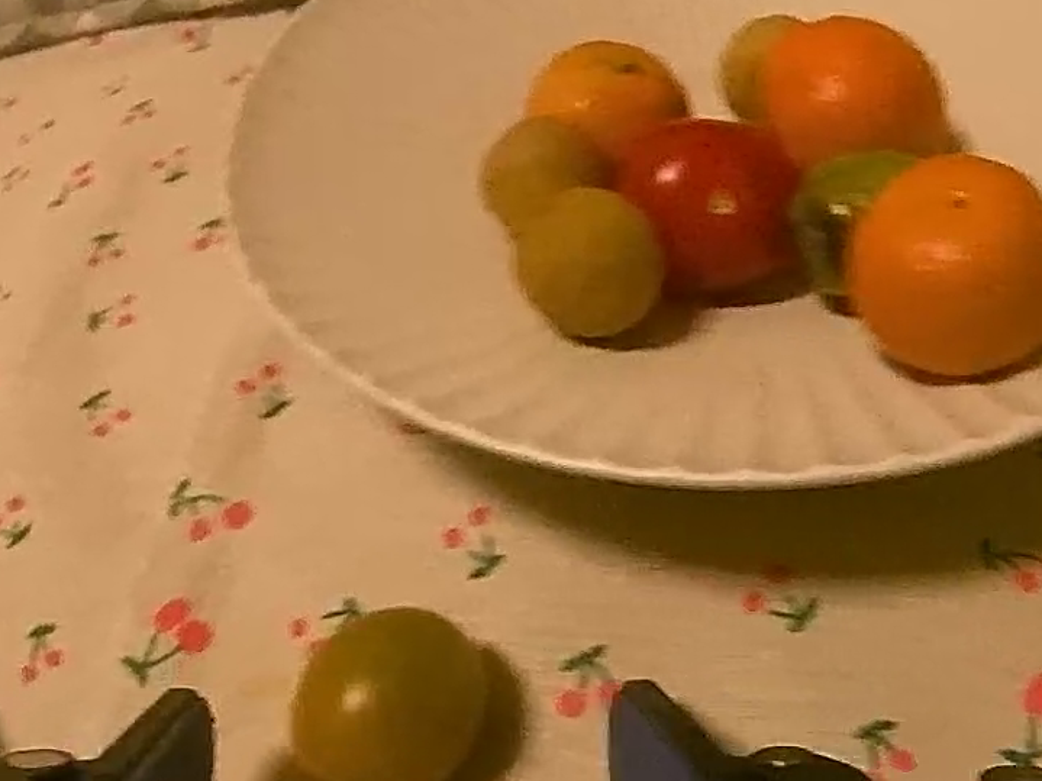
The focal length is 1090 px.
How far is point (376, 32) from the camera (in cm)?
24.8
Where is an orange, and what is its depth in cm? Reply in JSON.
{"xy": [957, 261], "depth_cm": 14.2}
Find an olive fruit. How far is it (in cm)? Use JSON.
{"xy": [393, 693], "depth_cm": 15.7}
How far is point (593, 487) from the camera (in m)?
0.190
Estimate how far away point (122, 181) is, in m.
0.287
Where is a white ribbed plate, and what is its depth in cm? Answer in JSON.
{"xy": [377, 105], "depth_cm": 23.9}
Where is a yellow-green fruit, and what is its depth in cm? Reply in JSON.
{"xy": [586, 255], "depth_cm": 17.8}
